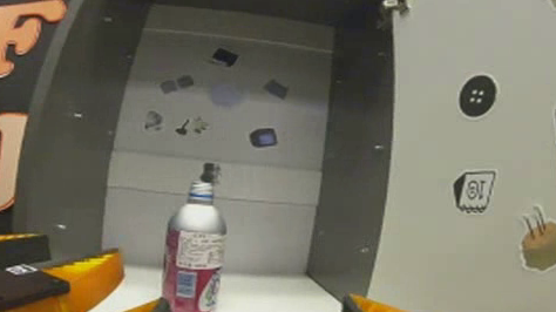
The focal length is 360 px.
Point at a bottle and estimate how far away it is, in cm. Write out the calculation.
Location: (195, 230)
Edges: (166, 238), (223, 243)
Span in the image = √((223 - 166)² + (243 - 238)²) = 57 px
Physical span ≈ 7.1 cm
Distance = focal length × physical span / span in the image = 360 × 7.1 / 57 = 44.8 cm
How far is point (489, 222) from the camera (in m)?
0.24
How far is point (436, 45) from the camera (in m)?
0.32
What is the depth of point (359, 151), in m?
0.52
